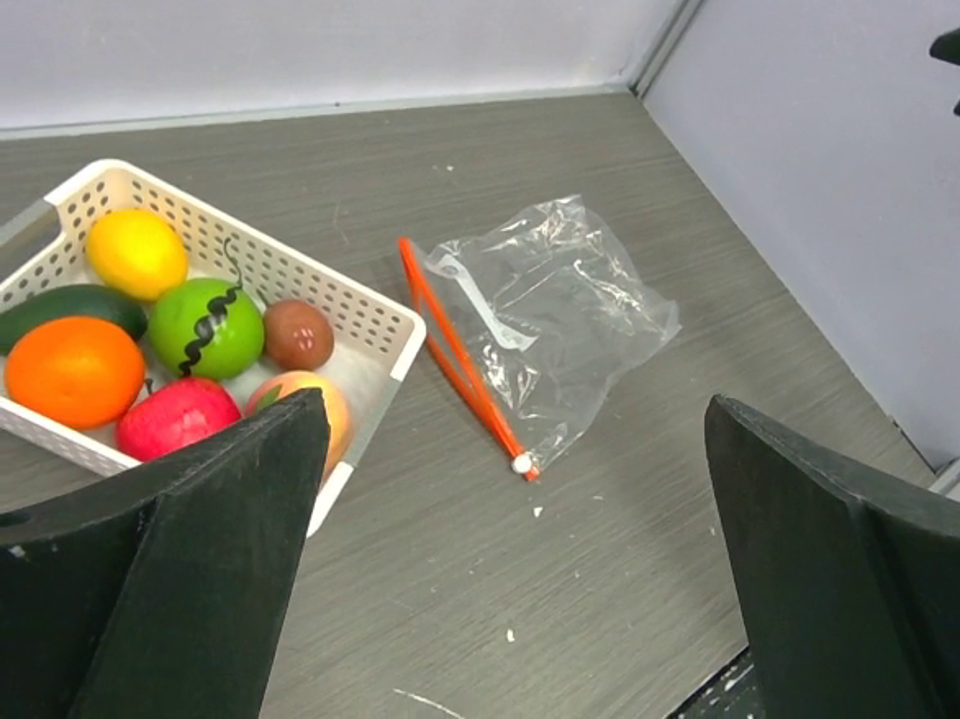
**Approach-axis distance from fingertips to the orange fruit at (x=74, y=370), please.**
6.1 inches.

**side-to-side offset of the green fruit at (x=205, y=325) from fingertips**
Left 9.1 inches.

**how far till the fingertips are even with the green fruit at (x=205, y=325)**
8.4 inches.

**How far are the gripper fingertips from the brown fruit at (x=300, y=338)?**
16.2 inches.

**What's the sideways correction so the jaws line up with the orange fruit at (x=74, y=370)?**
Left 11.3 inches.

